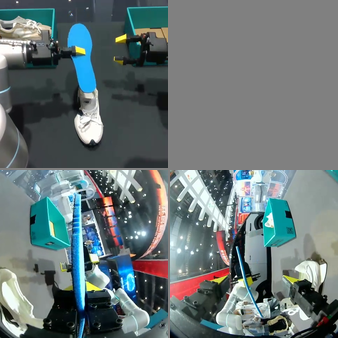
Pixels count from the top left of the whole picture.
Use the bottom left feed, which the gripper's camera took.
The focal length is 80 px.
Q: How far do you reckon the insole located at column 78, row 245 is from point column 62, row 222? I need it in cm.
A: Roughly 78.7 cm in a straight line.
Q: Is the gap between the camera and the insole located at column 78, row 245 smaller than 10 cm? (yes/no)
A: yes
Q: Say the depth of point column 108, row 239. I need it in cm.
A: Somewhere near 587.9 cm.
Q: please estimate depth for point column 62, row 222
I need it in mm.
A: The depth is 764 mm.
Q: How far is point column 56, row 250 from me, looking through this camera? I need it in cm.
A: Approximately 72.9 cm.
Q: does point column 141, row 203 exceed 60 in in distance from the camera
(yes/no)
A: yes
